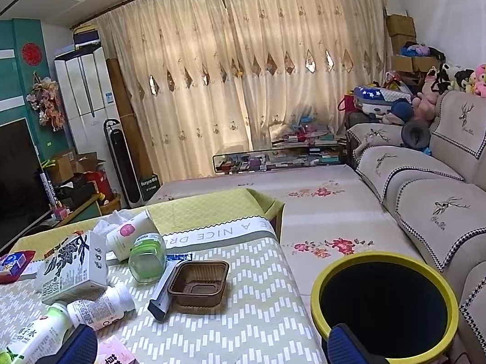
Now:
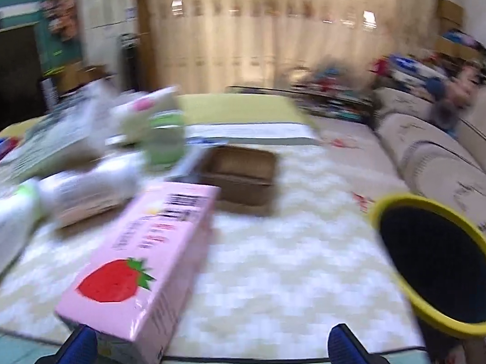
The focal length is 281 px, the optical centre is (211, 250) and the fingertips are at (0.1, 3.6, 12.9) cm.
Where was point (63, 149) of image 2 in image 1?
[77, 285]
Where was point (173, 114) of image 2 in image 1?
[150, 238]
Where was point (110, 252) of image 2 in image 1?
[118, 352]
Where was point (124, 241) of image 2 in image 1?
[124, 349]
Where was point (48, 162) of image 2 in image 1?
[68, 293]
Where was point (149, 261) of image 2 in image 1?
[142, 356]
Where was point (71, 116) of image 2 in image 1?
[77, 260]
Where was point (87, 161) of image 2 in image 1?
[95, 291]
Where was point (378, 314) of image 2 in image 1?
out of view
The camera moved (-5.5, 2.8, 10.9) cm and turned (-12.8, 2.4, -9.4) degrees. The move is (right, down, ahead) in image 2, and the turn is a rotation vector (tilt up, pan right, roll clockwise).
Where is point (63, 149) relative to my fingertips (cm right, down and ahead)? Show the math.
Same point in image 1: (77, 285)
Lens distortion: too large to triangulate
Estimated depth ≈ 19.2 cm
Right of the camera ≈ -11.9 cm
Down from the camera ≈ -8.1 cm
From the fingertips = (right, down, depth) - fingertips = (-11.9, -8.1, 19.2) - (0.1, 3.6, 12.9) = (-12.0, -11.7, 6.3) cm
Between the fingers? no
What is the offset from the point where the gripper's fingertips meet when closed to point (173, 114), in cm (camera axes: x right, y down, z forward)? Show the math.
Same point in image 1: (150, 238)
Lens distortion: too large to triangulate
Estimated depth ≈ 28.3 cm
Right of the camera ≈ -4.3 cm
Down from the camera ≈ -15.1 cm
From the fingertips = (right, down, depth) - fingertips = (-4.3, -15.1, 28.3) - (0.1, 3.6, 12.9) = (-4.4, -18.7, 15.4) cm
Between the fingers? no
